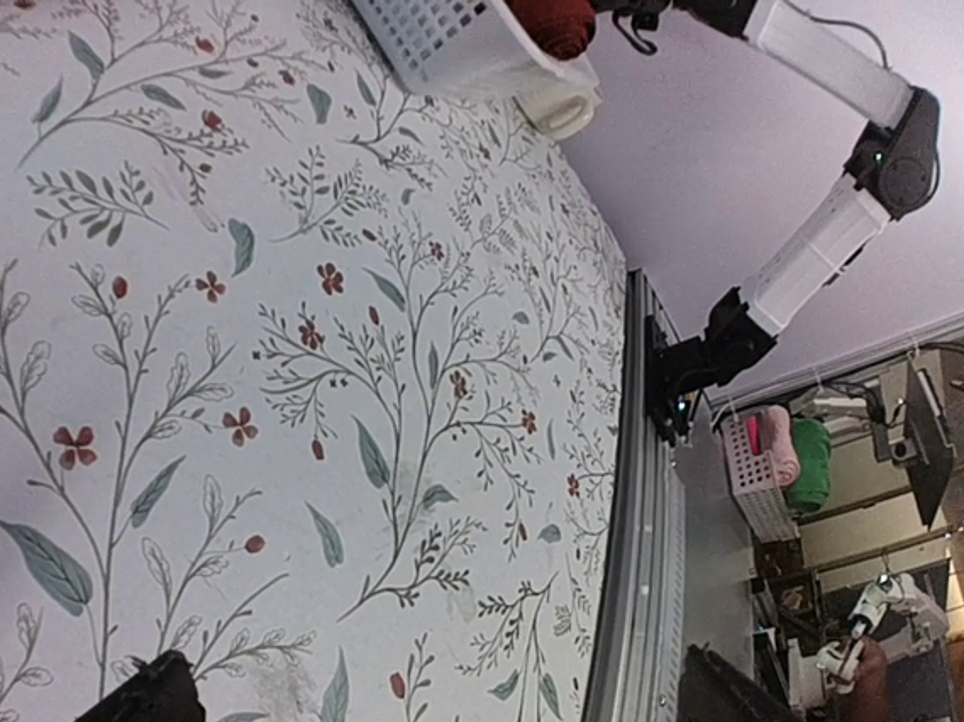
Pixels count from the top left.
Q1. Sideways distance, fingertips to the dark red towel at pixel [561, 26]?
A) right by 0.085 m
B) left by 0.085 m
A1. A)

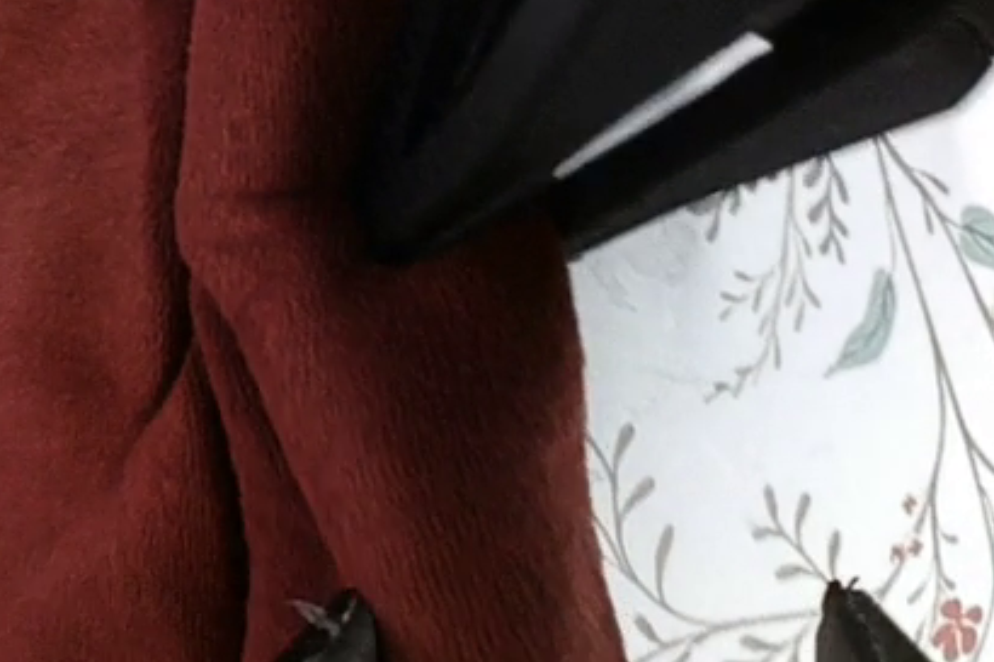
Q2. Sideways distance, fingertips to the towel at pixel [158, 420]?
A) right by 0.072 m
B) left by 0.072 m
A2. B)

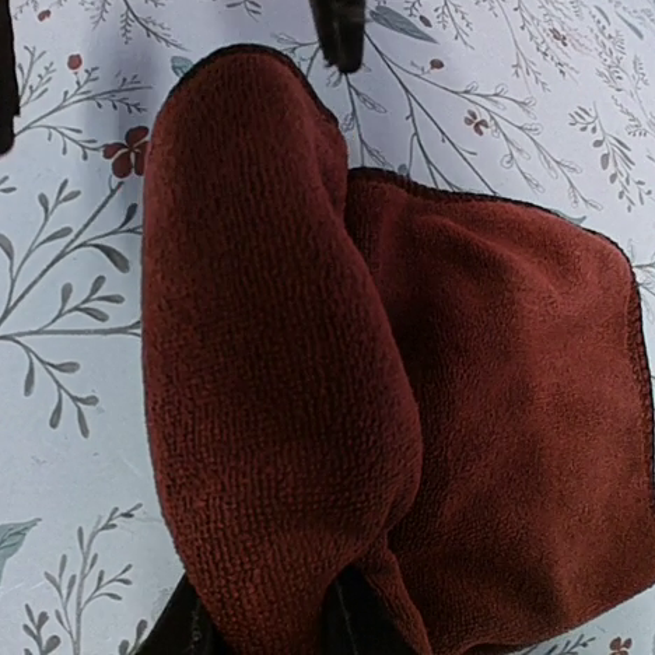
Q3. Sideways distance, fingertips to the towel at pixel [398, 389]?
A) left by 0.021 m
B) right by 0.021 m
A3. B)

